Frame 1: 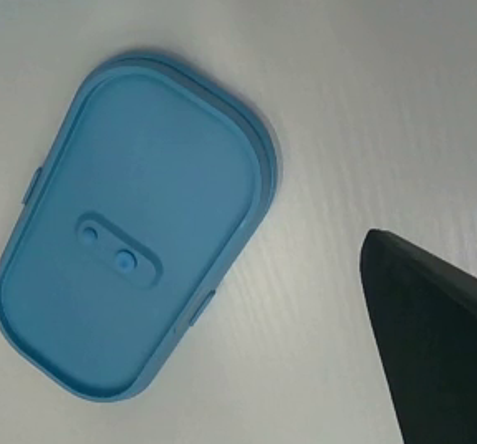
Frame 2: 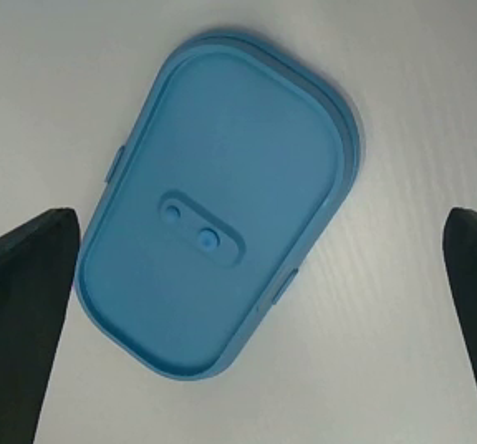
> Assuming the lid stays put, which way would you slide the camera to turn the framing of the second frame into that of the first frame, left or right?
right
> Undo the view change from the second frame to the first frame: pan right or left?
left
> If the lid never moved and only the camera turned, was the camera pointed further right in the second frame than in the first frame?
no
